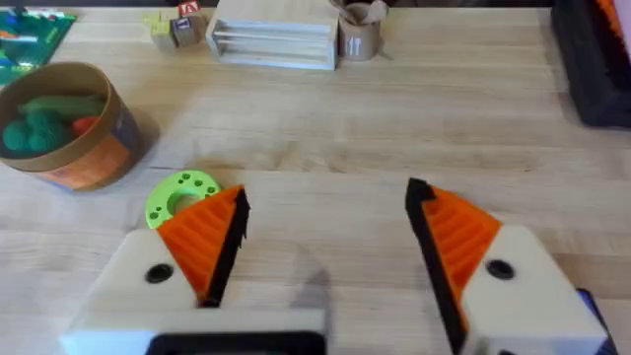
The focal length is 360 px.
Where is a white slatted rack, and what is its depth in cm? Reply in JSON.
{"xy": [271, 44], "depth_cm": 54.0}
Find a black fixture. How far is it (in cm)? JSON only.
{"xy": [592, 59], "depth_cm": 46.6}
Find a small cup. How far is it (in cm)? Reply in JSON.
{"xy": [357, 29], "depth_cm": 50.8}
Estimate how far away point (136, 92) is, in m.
0.539
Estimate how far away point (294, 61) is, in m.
0.547
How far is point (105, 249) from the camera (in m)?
0.421
